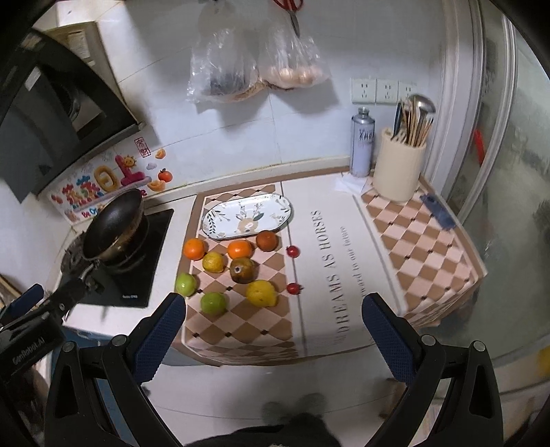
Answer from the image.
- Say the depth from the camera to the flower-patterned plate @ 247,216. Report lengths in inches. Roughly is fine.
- Looking through the camera, the flower-patterned plate @ 247,216 is about 26 in away.
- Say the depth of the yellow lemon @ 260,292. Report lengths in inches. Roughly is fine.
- Looking through the camera, the yellow lemon @ 260,292 is about 17 in away.
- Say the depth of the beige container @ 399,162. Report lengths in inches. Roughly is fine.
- Looking through the camera, the beige container @ 399,162 is about 19 in away.
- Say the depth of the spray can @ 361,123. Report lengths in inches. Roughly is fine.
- Looking through the camera, the spray can @ 361,123 is about 21 in away.
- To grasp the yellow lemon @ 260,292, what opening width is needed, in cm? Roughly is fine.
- The real width of the yellow lemon @ 260,292 is roughly 7 cm.
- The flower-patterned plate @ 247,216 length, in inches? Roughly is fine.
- Tip to tip, the flower-patterned plate @ 247,216 measures about 11 in.
